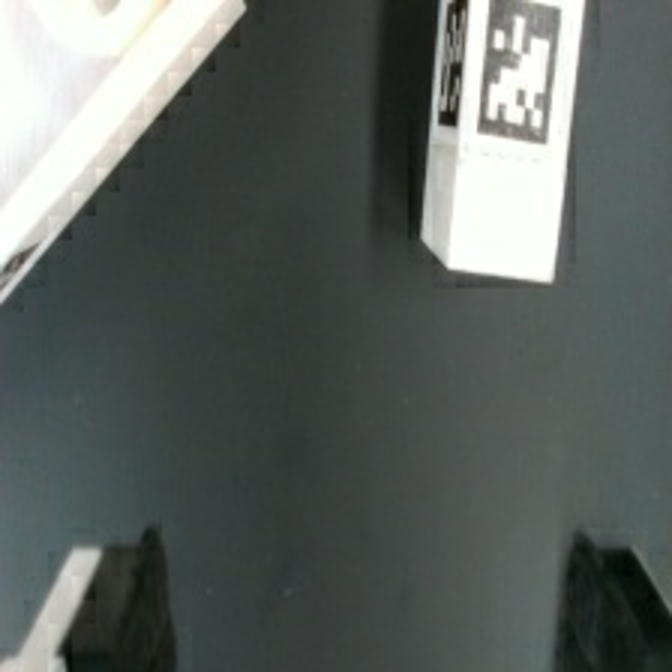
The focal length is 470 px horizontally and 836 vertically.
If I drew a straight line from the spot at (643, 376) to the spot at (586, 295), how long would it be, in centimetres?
3.0 centimetres
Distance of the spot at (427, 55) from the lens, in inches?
6.0 inches
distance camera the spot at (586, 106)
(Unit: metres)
0.158 metres
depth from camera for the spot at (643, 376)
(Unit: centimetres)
17.4 centimetres
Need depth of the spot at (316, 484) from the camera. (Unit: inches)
6.7 inches
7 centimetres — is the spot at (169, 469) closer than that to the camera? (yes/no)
no
